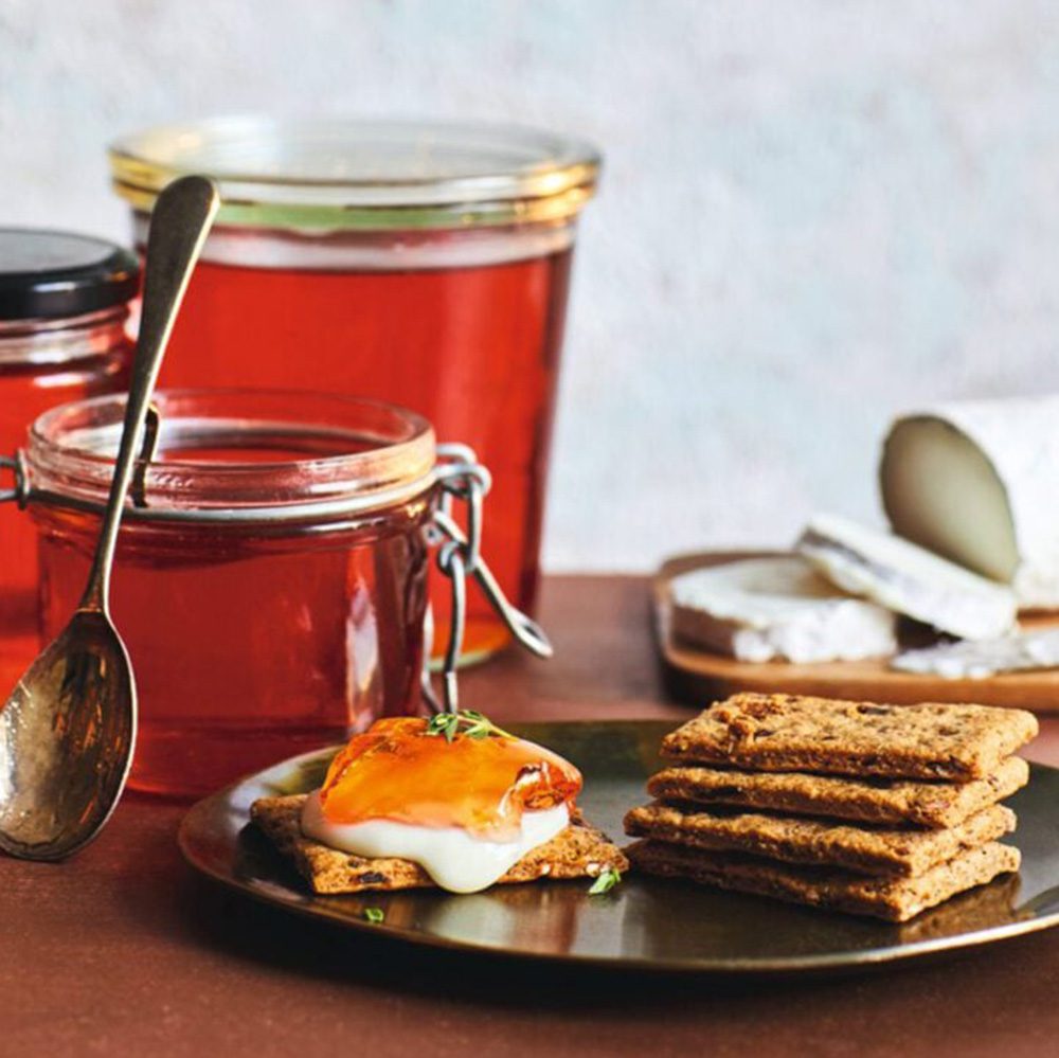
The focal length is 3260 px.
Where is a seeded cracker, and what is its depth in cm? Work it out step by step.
Position in the image: (819, 839)
Edge pixels: (625, 826), (1012, 829)
Size in pixels = sqrt((1012 - 625)^2 + (829 - 826)^2) = 387 px
True size: about 7.0 cm
Depth = focal length * true size / size in pixels = 3260 * 7.0 / 387 = 59.0 cm
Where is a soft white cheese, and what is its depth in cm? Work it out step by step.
Position in the image: (435, 844)
Edge pixels: (302, 831), (562, 829)
Size in pixels = sqrt((562 - 302)^2 + (831 - 829)^2) = 260 px
True size: about 4.7 cm
Depth = focal length * true size / size in pixels = 3260 * 4.7 / 260 = 58.9 cm
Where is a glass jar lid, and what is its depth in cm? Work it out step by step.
Position in the image: (364, 172)
Edge pixels: (110, 163), (593, 180)
Size in pixels = sqrt((593 - 110)^2 + (180 - 163)^2) = 483 px
True size: about 10.9 cm
Depth = focal length * true size / size in pixels = 3260 * 10.9 / 483 = 73.6 cm
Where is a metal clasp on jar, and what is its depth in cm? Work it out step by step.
Position in the image: (467, 565)
Edge pixels: (456, 444), (459, 706)
Size in pixels = sqrt((459 - 456)^2 + (706 - 444)^2) = 262 px
True size: about 5.5 cm
Depth = focal length * true size / size in pixels = 3260 * 5.5 / 262 = 68.4 cm
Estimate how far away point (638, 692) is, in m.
0.740
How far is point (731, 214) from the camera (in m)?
0.985
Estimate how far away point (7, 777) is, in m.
0.625
